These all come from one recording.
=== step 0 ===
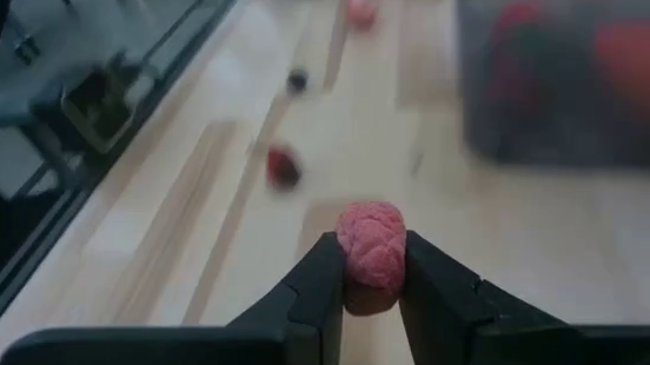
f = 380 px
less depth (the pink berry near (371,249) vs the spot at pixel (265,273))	The pink berry near (371,249).
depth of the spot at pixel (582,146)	17.3 cm.
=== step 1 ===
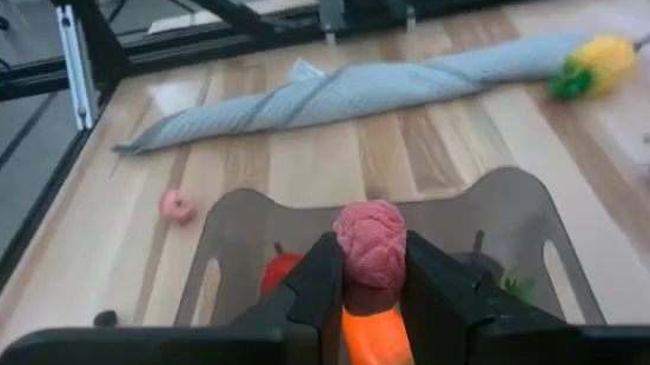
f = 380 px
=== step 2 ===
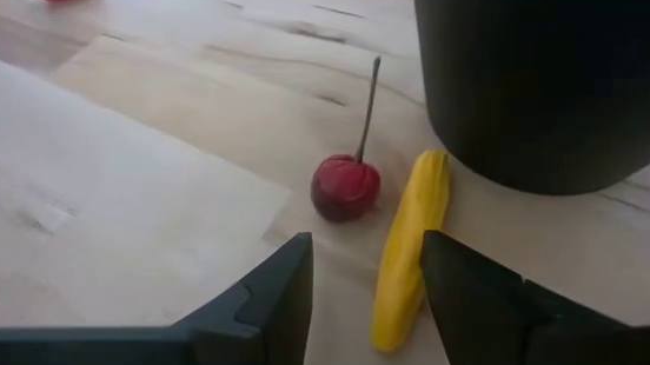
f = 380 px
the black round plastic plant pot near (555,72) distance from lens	8.2 cm.
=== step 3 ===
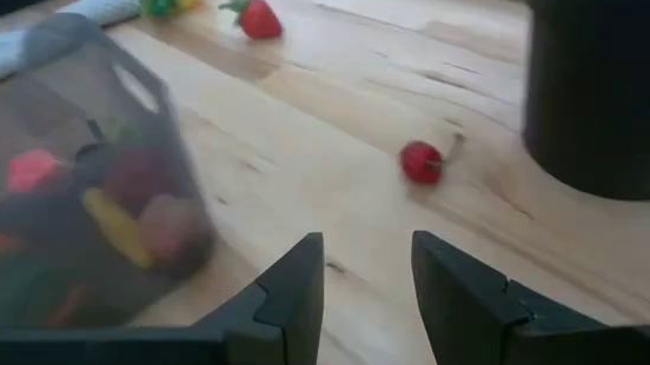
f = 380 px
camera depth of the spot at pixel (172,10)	37.7 cm.
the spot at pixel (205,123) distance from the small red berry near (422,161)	14.6 cm.
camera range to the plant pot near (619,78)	13.6 cm.
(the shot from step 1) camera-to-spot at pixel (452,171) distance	32.7 cm.
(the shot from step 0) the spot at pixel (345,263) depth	9.4 cm.
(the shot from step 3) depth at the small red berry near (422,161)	19.3 cm.
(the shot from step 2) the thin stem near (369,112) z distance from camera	15.2 cm.
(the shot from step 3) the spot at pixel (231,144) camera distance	23.7 cm.
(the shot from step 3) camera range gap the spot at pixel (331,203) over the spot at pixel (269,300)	13.0 cm.
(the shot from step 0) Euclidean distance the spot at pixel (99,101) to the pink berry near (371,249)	22.7 cm.
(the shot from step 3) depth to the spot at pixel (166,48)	33.8 cm.
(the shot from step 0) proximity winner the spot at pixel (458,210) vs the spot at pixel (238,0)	The spot at pixel (458,210).
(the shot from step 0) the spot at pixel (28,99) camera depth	22.4 cm.
